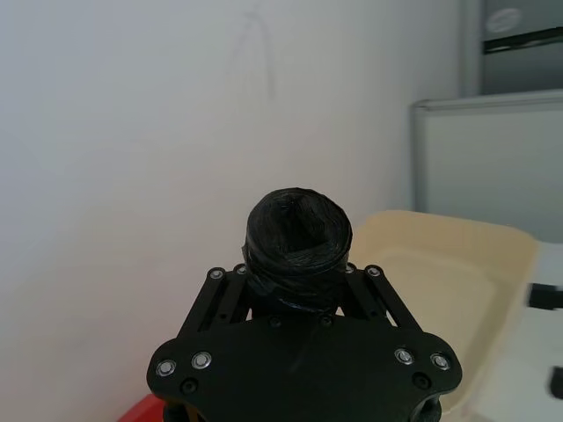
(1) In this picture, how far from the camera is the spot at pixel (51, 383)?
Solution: 33.3cm
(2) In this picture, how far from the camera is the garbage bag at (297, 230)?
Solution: 14.5cm
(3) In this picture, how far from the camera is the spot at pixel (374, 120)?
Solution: 65.9cm
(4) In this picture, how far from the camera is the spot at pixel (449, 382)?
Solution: 9.8cm
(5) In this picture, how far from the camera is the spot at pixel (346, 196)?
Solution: 64.2cm
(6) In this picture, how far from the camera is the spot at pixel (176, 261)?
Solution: 40.9cm
